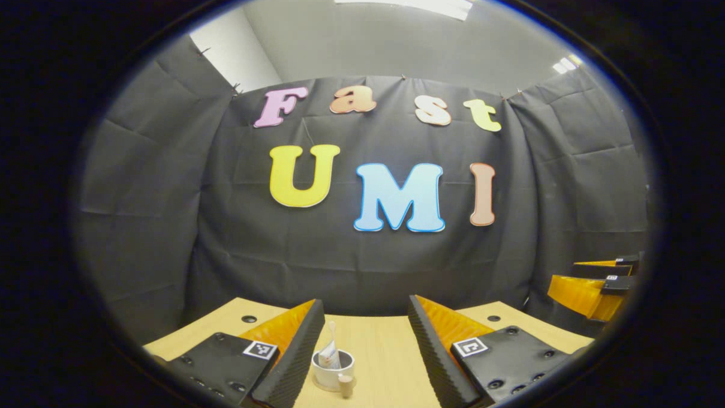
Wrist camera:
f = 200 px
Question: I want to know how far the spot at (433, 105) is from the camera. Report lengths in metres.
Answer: 0.974

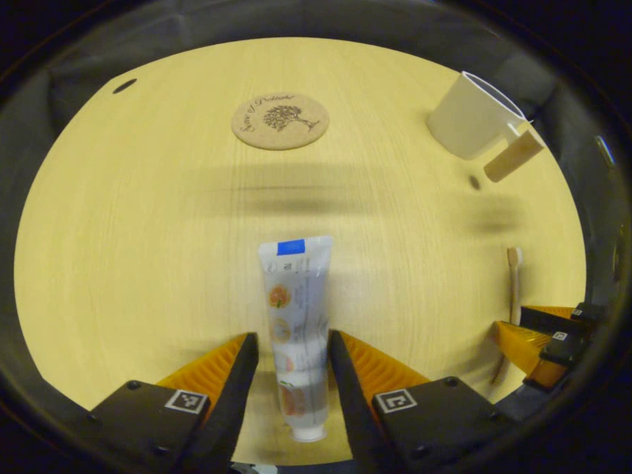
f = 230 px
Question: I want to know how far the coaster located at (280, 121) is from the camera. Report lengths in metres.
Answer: 0.181

